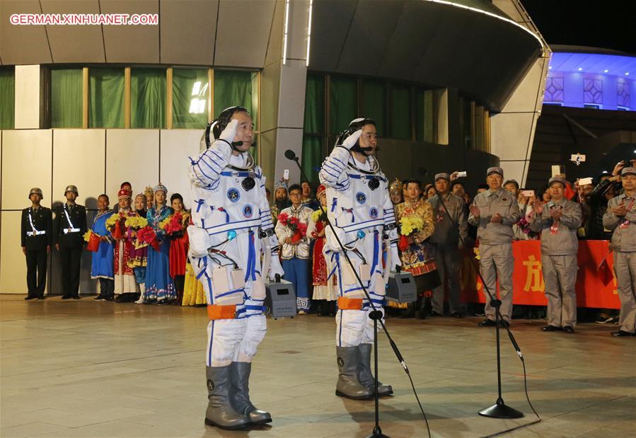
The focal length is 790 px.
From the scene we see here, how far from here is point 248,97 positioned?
64.9 feet

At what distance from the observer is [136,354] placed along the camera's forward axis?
9320 millimetres

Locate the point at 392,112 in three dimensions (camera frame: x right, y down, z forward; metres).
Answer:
(2.01, -2.86, 21.17)

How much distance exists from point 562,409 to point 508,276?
5.82m

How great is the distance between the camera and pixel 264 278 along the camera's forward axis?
6.41 meters

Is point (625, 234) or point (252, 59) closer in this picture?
point (625, 234)

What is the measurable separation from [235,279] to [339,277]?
1.54 meters

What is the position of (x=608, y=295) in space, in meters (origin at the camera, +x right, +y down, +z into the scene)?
(4.61, 1.21, 12.52)

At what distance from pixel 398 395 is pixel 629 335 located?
5488 mm

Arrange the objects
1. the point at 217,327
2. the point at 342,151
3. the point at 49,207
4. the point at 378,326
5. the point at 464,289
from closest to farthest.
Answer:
the point at 217,327
the point at 342,151
the point at 378,326
the point at 464,289
the point at 49,207

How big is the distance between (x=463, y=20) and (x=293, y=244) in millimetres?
9608

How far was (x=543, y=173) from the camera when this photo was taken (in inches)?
1344

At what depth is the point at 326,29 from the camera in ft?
61.7

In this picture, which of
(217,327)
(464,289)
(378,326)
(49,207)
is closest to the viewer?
(217,327)

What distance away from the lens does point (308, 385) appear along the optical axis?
7359 mm

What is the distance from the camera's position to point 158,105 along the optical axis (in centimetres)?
1944

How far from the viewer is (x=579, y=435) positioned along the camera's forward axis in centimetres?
553

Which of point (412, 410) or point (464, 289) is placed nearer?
point (412, 410)

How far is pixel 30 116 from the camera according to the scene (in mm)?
19188

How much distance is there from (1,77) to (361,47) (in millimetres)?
8959

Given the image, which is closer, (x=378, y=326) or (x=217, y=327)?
(x=217, y=327)

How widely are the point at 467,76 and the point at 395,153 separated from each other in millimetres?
3672

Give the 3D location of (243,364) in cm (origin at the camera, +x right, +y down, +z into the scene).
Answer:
(-58, 112, 612)
